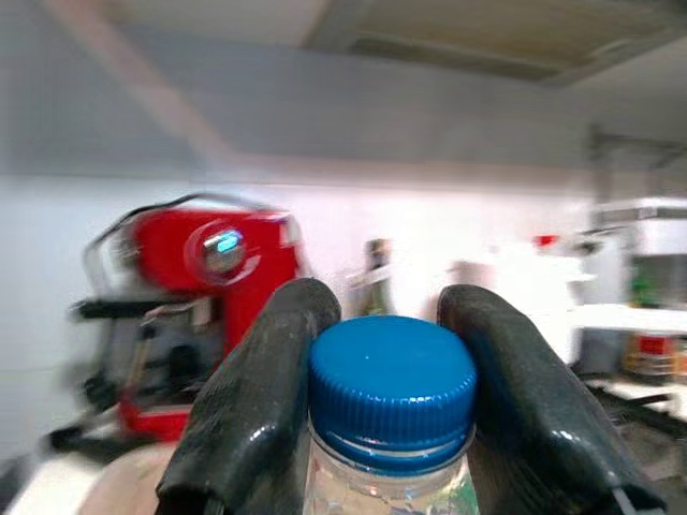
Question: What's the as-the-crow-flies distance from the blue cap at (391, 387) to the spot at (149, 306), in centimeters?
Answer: 54.6 centimeters

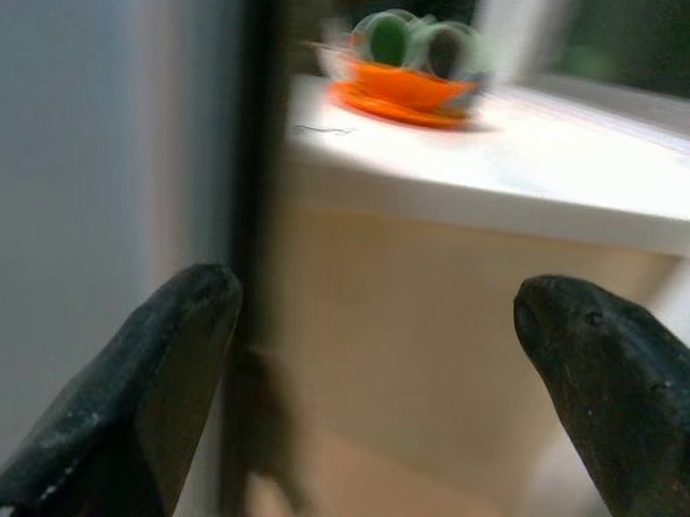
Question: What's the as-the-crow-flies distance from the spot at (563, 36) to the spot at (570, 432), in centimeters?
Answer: 94.2 centimeters

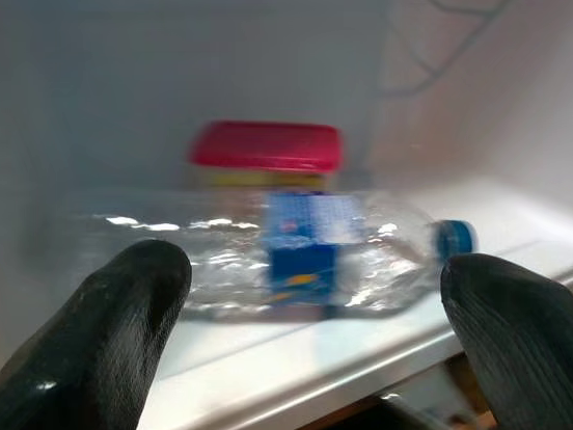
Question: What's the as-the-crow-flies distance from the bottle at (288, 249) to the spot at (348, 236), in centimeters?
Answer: 3.0 centimeters

